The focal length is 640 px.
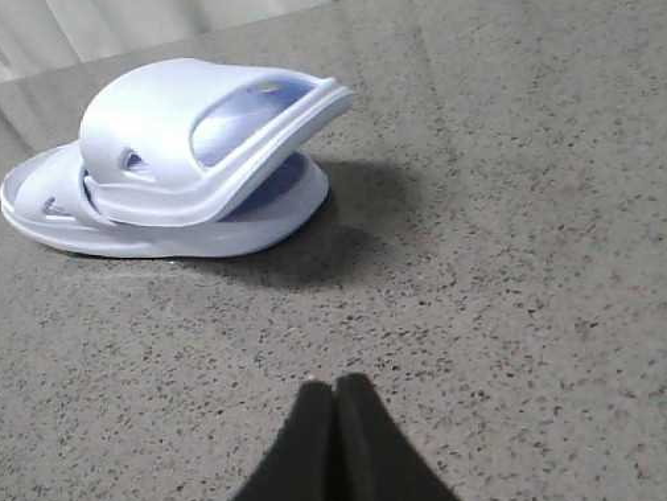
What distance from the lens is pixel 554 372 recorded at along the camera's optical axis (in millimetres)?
221

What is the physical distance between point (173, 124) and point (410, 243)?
119 millimetres

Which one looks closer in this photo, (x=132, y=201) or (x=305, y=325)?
(x=305, y=325)

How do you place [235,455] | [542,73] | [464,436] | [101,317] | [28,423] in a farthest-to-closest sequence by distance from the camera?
[542,73] > [101,317] > [28,423] > [235,455] > [464,436]

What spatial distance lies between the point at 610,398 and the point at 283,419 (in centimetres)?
11.8

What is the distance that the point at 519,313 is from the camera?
247mm

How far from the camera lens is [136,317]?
0.342 m

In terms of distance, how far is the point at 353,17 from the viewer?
1.906 feet

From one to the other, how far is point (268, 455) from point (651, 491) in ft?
0.460

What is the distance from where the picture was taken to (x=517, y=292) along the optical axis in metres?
0.255

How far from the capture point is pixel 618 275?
24.3 centimetres

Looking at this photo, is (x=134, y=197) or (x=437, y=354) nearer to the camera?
(x=437, y=354)

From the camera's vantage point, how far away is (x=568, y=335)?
23.1cm

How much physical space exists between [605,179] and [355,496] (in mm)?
246

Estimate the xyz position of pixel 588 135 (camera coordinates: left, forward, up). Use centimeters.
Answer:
(-12.4, 31.7, 5.6)

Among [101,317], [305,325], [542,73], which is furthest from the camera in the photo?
[542,73]

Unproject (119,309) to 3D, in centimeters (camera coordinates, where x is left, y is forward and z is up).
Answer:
(11.7, 35.5, -3.2)

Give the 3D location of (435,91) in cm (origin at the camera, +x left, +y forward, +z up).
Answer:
(-6.5, 41.3, 10.1)

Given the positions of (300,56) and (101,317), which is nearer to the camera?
(101,317)

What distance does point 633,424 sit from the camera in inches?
7.76

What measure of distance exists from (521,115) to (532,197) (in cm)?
7.7

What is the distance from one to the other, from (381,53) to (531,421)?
1.153ft

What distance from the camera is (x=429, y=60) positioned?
0.452 m
